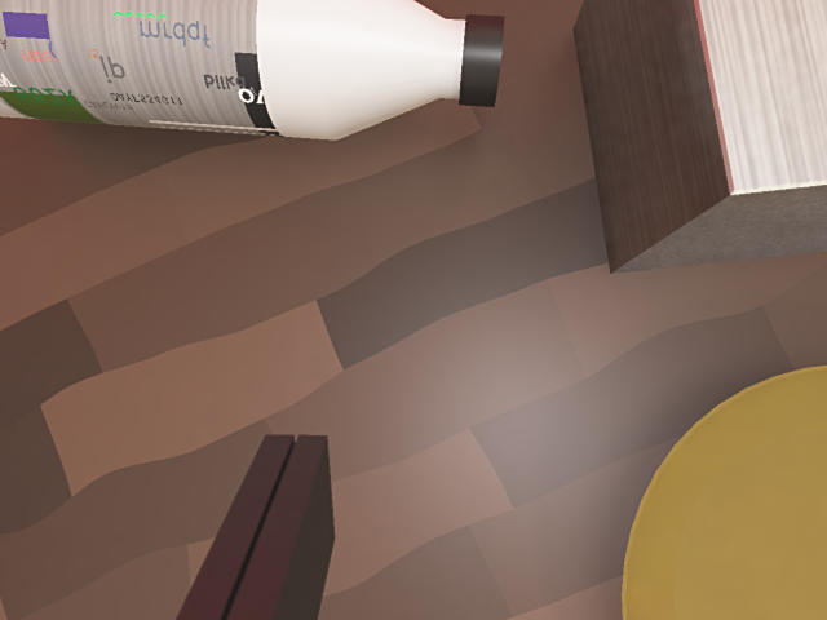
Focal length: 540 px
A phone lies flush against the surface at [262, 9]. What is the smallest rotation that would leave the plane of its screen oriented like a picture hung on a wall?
approx. 80°
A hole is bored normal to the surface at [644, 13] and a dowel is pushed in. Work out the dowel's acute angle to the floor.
approx. 0°
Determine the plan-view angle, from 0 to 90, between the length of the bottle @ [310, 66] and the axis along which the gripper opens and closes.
approx. 5°
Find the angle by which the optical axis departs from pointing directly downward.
approx. 8°
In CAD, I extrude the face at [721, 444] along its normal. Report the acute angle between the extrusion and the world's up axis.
approx. 30°
